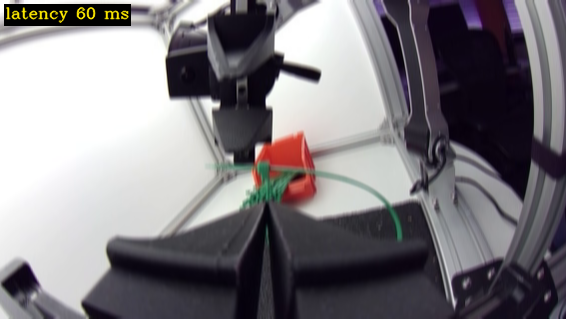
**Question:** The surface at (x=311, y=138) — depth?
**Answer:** 836mm

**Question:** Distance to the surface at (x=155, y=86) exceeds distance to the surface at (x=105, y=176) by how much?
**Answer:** 223mm

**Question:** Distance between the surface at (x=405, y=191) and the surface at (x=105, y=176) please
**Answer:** 776mm

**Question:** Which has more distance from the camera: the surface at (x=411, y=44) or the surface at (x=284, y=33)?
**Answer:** the surface at (x=284, y=33)

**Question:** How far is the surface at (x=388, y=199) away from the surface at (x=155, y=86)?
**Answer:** 834mm

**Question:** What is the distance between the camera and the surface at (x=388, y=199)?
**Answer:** 467mm

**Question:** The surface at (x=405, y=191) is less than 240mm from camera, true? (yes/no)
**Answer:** no

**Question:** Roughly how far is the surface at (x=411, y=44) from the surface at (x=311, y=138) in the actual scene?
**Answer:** 578mm

